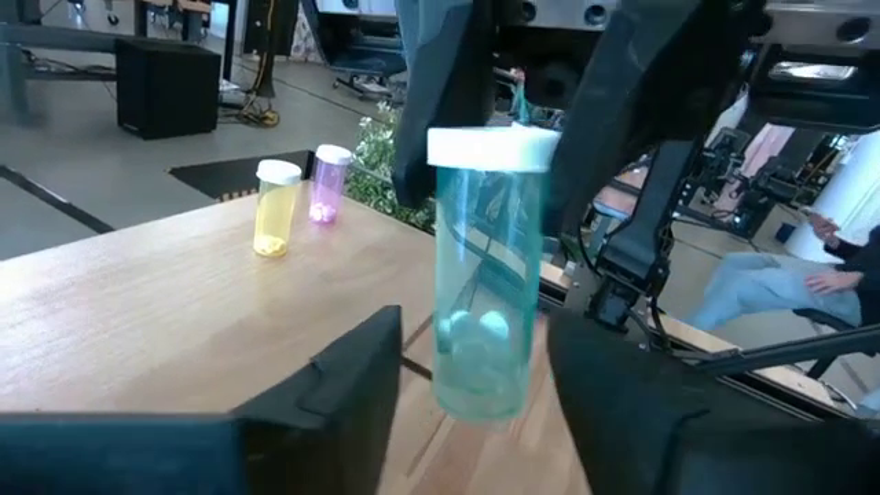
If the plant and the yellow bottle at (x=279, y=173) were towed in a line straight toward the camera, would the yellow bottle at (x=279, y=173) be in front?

Yes.

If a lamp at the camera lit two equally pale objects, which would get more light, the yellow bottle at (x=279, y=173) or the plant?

The yellow bottle.

